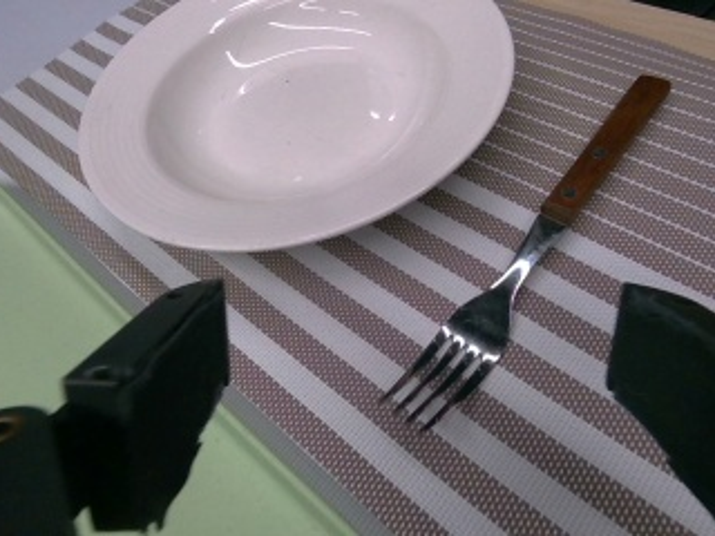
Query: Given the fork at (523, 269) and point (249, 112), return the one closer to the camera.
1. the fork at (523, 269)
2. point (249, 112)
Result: 1
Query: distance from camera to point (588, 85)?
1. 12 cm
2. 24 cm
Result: 2
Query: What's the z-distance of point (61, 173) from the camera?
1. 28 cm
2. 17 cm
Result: 1
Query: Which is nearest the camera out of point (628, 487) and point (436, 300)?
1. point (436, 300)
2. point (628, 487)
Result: 2
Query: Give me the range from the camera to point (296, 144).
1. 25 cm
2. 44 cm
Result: 1
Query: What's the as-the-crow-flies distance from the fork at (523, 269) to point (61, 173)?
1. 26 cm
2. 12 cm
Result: 1
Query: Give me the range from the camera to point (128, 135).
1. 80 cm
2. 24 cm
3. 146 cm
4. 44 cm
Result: 2
